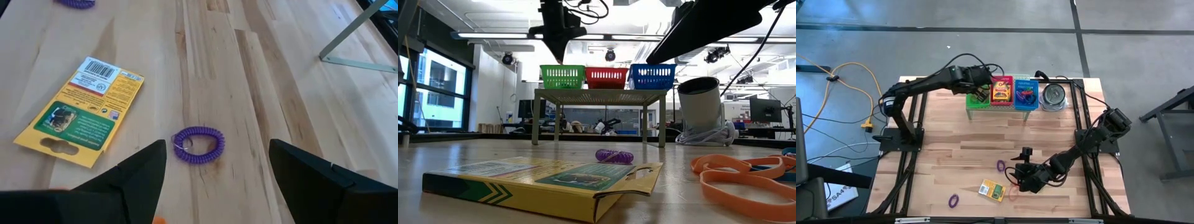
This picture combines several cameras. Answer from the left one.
What's the minimum gripper opening that fits around the crayon box at (79, 110), in m? Digits only.
0.072
How long does the crayon box at (79, 110) measure from end to end, in m? Digits only.
0.114
